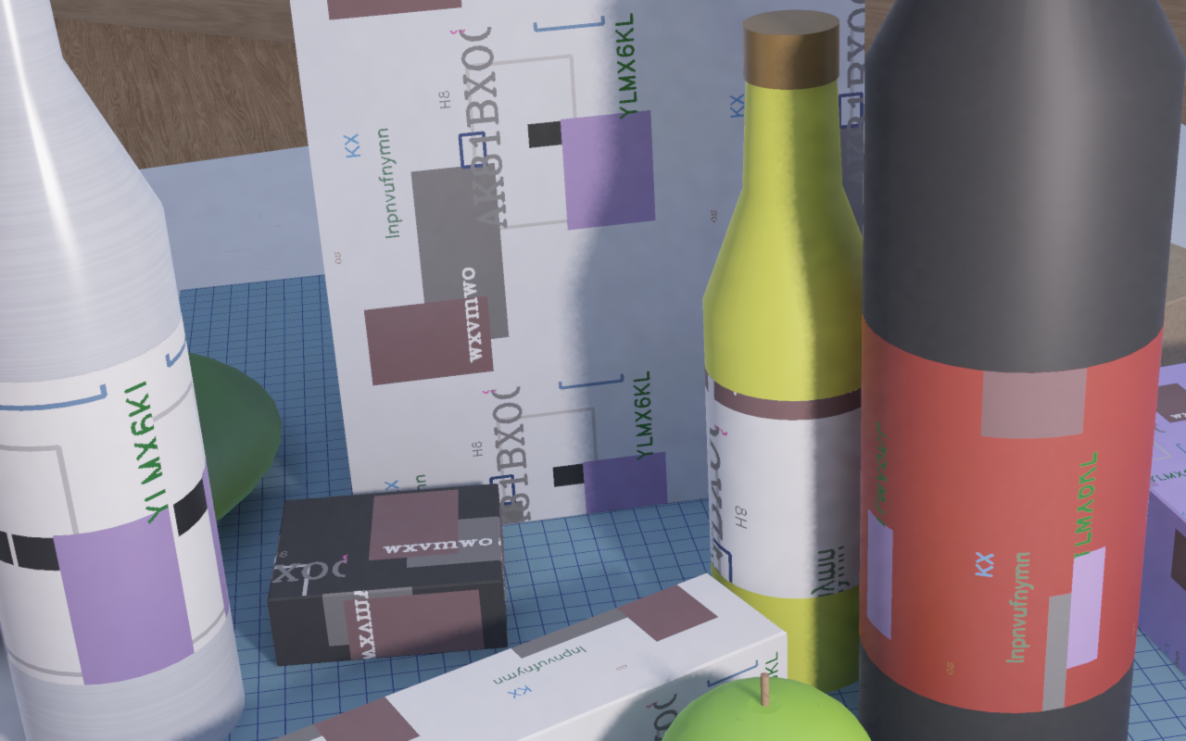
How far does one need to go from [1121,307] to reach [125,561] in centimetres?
31.5

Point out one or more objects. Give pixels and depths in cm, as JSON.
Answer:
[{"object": "box", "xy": [389, 575], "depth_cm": 66.8}]

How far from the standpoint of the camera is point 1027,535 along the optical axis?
0.529m

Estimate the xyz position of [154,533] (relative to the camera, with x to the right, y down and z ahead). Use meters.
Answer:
(-0.140, 0.052, 0.584)

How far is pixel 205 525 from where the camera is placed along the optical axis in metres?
0.607

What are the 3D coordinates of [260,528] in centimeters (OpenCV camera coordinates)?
(-13.9, 6.6, 76.3)

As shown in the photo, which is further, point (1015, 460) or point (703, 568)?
point (703, 568)

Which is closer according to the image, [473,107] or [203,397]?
[473,107]

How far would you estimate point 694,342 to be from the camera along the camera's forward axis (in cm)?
73.3

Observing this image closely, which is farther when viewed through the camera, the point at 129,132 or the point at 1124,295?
the point at 129,132

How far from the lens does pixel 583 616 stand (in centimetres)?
69.0

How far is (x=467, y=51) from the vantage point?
668 mm

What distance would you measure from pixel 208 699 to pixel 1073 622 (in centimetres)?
28.7

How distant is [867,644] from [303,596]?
0.675 ft

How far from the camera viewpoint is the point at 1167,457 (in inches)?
25.89

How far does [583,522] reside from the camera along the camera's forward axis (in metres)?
0.753

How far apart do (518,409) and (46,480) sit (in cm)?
21.9

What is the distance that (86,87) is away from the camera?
4230 millimetres
